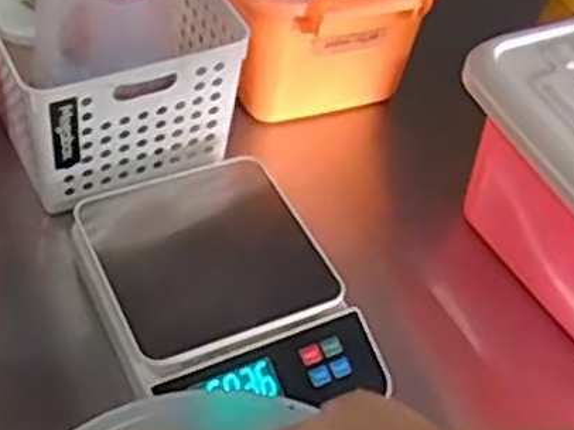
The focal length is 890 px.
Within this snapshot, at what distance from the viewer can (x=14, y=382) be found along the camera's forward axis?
74.2 cm

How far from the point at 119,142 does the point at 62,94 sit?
3.03 inches

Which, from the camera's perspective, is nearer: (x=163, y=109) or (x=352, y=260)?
(x=163, y=109)

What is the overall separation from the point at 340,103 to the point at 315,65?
59mm

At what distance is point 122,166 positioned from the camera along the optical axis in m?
0.69

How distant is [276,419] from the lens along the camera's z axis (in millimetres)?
478

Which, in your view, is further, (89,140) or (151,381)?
(89,140)

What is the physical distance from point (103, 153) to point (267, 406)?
10.68 inches

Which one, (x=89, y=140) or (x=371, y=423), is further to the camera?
(x=89, y=140)

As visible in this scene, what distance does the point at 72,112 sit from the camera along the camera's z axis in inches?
24.25

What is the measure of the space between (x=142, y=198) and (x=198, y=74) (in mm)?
115

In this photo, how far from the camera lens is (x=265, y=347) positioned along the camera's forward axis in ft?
1.94

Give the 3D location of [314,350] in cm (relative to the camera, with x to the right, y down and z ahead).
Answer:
(1.8, 9.0, 59.8)

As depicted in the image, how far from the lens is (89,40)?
2.035 ft

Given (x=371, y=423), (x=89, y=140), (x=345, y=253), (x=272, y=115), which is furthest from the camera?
(x=345, y=253)

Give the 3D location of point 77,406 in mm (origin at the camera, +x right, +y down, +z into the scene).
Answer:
(-180, 164, 759)

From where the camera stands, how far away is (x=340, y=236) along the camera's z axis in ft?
2.91

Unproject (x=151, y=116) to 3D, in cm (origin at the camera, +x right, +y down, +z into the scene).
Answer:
(-10.3, -7.5, 66.8)

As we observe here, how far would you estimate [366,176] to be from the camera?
86.4cm

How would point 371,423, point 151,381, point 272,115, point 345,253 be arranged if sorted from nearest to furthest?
point 371,423 < point 151,381 < point 272,115 < point 345,253

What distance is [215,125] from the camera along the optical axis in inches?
27.81

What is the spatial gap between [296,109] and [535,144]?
26.0cm

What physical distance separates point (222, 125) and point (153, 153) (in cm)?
6.0
